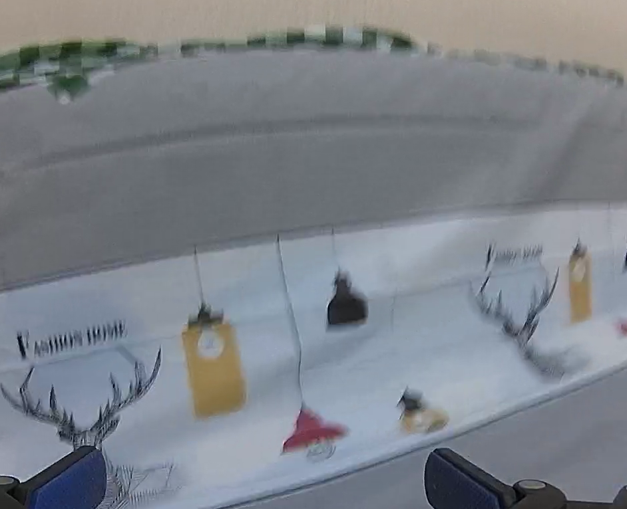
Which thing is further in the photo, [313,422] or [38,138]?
[313,422]

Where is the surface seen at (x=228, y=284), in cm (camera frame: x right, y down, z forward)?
(-9.8, 3.4, 57.1)

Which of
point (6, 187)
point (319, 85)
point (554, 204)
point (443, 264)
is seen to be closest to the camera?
point (6, 187)

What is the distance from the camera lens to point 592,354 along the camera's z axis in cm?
69.9

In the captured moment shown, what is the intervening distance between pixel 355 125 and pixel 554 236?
0.370 metres

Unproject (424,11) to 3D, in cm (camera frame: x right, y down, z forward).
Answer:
(19.8, -43.2, 79.0)

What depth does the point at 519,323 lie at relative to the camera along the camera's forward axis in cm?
70.8

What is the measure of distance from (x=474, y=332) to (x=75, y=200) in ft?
1.785

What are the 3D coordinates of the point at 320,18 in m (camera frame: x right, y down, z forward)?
(0.017, -0.380, 0.737)

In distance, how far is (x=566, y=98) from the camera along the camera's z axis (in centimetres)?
72.9

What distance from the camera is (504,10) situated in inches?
33.16

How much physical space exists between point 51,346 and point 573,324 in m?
0.772

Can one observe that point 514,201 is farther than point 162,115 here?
Yes

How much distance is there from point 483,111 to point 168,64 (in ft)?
1.409

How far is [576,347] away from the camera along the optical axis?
28.23 inches

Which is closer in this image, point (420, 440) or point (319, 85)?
point (420, 440)

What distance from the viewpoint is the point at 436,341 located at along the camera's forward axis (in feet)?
2.138

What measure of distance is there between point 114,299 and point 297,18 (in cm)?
50.8

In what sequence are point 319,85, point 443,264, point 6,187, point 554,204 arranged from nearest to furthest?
point 6,187 → point 319,85 → point 443,264 → point 554,204

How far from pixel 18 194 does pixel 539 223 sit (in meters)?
0.707

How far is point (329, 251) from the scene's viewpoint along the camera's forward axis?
0.607 m

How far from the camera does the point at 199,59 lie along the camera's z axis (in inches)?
22.22

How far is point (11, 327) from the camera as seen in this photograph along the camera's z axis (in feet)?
1.570
